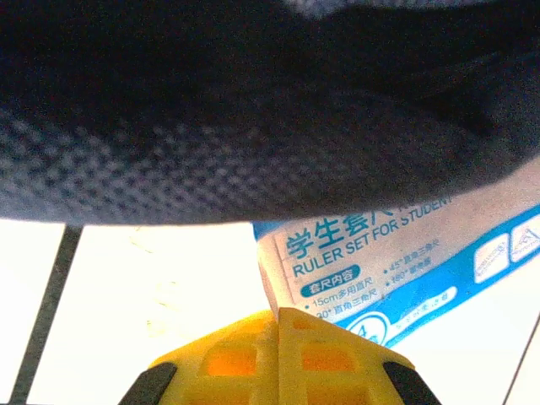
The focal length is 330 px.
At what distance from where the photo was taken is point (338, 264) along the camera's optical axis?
10.8cm

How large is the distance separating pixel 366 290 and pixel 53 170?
0.098m

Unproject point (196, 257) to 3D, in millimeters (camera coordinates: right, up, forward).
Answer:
(-21, -14, 93)

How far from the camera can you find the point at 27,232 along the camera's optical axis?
0.077 meters

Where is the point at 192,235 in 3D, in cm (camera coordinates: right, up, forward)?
(-2.1, -0.8, 9.2)

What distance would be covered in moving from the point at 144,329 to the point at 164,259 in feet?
0.068

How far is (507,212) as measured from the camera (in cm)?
13.2

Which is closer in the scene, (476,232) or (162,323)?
(162,323)

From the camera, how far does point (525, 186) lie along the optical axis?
13.1 centimetres

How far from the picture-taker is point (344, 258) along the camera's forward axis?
10.8cm

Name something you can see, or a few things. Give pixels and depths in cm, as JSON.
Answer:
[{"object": "ruler set packet", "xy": [380, 262], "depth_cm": 11.5}]

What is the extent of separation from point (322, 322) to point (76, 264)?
6.3 cm

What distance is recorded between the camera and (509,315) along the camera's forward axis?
0.151m

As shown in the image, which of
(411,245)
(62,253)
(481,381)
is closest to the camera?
(62,253)

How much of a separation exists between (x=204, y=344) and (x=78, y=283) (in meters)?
0.038

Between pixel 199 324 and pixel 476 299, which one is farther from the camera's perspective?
pixel 476 299

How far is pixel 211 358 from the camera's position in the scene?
69 mm

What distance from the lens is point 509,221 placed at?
134 mm
